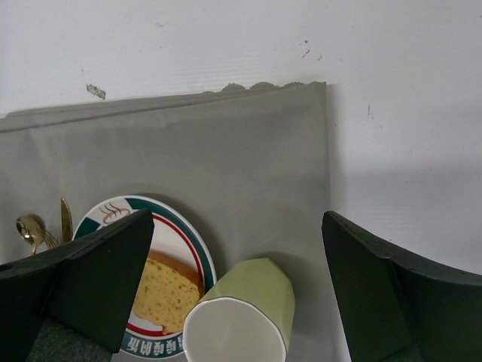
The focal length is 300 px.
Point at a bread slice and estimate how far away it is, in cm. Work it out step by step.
Pixel: (171, 288)
Edges: (151, 322), (181, 262)
Size in the image = √((181 − 151)² + (322 − 262)²) = 67 px
Actual size ≈ 7.8 cm
Depth = focal length × actual size ÷ size in the image = 300 × 7.8 ÷ 67 = 34.9 cm
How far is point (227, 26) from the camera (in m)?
0.31
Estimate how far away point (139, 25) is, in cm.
34.0
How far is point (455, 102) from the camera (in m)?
0.27
